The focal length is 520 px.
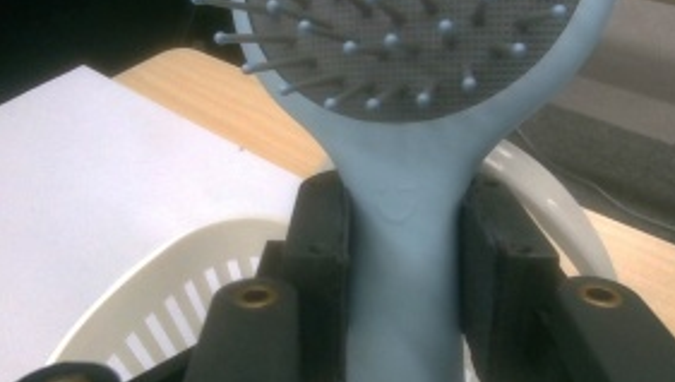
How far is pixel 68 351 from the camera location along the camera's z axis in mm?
146

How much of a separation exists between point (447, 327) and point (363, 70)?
4.7 cm

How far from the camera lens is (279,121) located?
415mm

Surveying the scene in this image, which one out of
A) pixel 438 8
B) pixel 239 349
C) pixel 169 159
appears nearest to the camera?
pixel 239 349

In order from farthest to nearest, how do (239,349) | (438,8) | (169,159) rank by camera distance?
(169,159), (438,8), (239,349)

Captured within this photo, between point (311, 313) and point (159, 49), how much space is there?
558 millimetres

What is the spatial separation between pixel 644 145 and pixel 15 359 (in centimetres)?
152.7

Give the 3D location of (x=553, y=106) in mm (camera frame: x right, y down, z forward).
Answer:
(651, -253, 1544)

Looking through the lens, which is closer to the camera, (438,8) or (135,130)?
(438,8)

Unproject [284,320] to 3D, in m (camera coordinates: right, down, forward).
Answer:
(-0.007, 0.016, 0.067)

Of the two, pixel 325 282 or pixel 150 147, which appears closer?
pixel 325 282

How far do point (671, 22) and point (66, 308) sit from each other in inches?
87.82

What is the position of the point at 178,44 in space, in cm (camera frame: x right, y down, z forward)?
(-17.8, -16.5, 58.7)

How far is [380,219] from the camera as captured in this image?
0.300 ft

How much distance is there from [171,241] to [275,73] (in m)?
0.095

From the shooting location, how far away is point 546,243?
7.7 cm

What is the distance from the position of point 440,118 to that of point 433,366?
43mm

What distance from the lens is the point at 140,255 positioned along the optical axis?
305mm

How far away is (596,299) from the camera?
7.2 centimetres

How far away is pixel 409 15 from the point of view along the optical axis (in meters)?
0.083

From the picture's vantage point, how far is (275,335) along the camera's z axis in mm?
64

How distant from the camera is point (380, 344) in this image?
0.091 m

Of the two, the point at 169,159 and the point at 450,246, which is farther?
the point at 169,159
